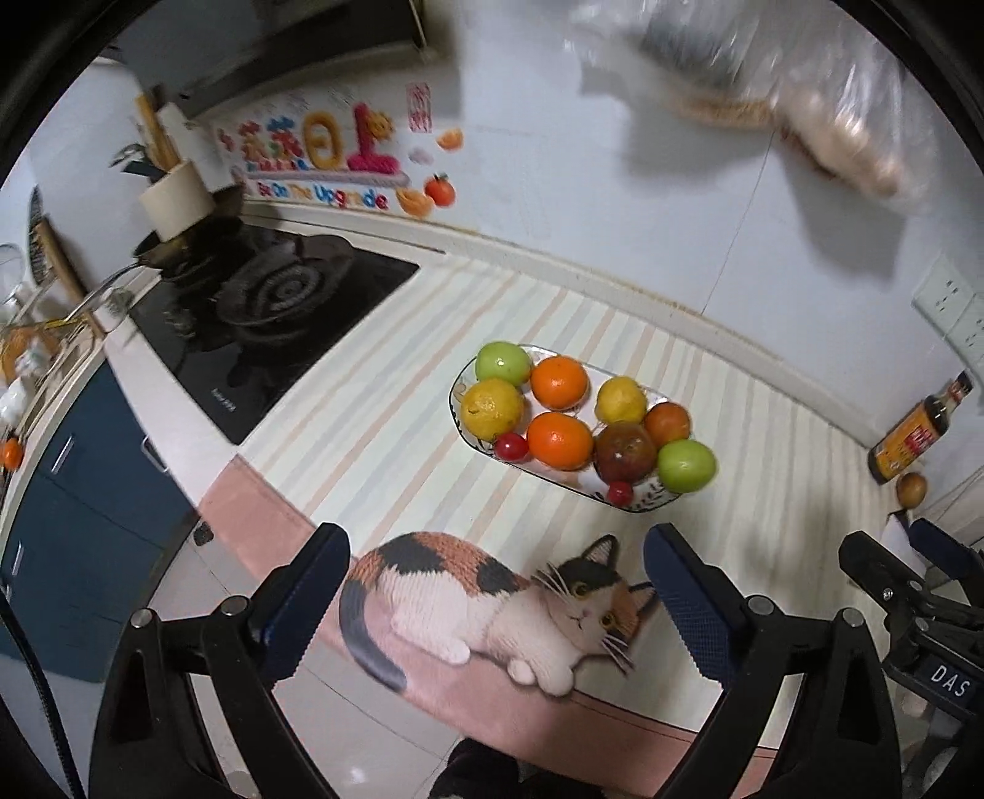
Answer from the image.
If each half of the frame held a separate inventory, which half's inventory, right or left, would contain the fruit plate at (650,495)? Right
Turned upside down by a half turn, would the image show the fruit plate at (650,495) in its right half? No
